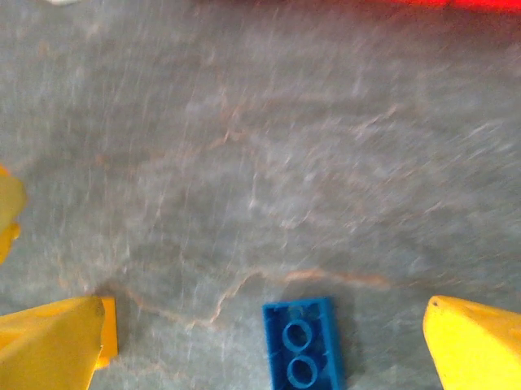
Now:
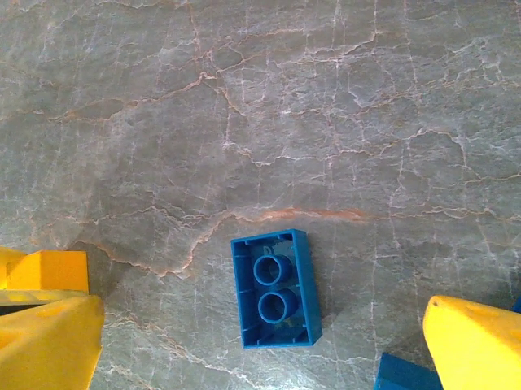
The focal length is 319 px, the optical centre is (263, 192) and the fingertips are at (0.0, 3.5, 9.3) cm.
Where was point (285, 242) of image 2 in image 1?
[311, 308]
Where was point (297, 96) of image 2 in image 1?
[321, 162]
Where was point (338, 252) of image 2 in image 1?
[360, 315]
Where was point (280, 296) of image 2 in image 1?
[307, 363]
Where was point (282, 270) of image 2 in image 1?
[309, 338]
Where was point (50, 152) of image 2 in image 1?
[78, 196]
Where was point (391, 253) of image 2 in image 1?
[411, 320]
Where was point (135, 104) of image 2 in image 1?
[162, 156]
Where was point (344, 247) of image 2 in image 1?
[366, 311]
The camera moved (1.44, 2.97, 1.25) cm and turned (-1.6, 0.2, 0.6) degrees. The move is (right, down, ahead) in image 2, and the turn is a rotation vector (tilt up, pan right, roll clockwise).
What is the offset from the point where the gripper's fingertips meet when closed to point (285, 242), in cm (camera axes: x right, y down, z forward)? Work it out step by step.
In image 1: (311, 308)
Lens distortion: small
Corrected for the turn = (311, 308) rotated by (1.6, -0.2, -0.6) degrees = (311, 297)
Shift in y = 297 − 242 = 55 px
Pixels from centre = 297 − 192 = 105 px
Depth = (focal length × move down − pixels from centre × move ahead) ÷ shift = (319 × 2.97 − 105 × 1.25) ÷ 55 = (947.43 − 131.25) ÷ 55 = 816.18 ÷ 55 = 14.8 cm
Right of the camera = (x − centre x) × depth ÷ focal length = (285 − 263) × 14.8 ÷ 319 = 1.0 cm
Down from the camera = (y − centre y) × depth ÷ focal length = (242 − 192) × 14.8 ÷ 319 = 2.3 cm
Offset = (right, down, depth) − fingertips = (1.0, 2.3, 14.8) − (0.0, 3.5, 9.3) = (1.0, -1.2, 5.5) cm
Between the fingers? no
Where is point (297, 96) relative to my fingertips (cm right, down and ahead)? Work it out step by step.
In image 1: (321, 162)
Lens distortion: small
Corrected for the turn = (321, 162) rotated by (1.6, -0.2, -0.6) degrees = (320, 152)
Shift in y = 152 − 96 = 56 px
Pixels from centre = 152 − 192 = -40 px
Depth = (focal length × move down − pixels from centre × move ahead) ÷ shift = (319 × 2.97 − (-40) × 1.25) ÷ 56 = (947.43 − (-50)) ÷ 56 = 997.43 ÷ 56 = 17.8 cm
Right of the camera = (x − centre x) × depth ÷ focal length = (297 − 263) × 17.8 ÷ 319 = 1.9 cm
Down from the camera = (y − centre y) × depth ÷ focal length = (96 − 192) × 17.8 ÷ 319 = -5.4 cm
Offset = (right, down, depth) − fingertips = (1.9, -5.4, 17.8) − (0.0, 3.5, 9.3) = (1.9, -8.9, 8.5) cm
Between the fingers? no
